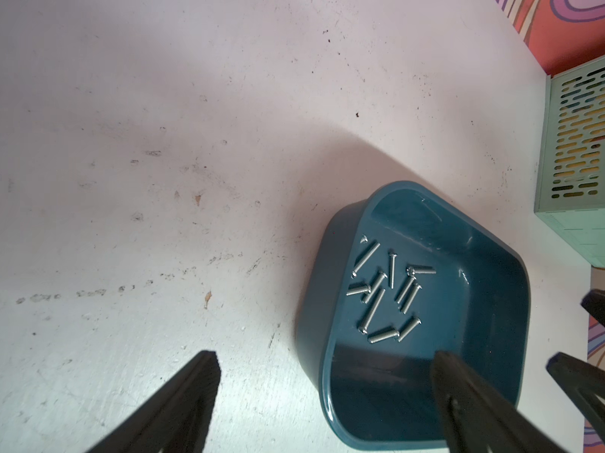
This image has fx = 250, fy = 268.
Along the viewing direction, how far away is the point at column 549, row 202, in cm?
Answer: 38.3 cm.
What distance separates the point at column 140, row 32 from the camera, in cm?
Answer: Maybe 16.3 cm.
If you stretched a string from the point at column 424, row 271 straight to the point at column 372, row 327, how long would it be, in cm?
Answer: Roughly 8.5 cm in a straight line.
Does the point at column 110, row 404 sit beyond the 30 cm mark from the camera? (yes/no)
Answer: No
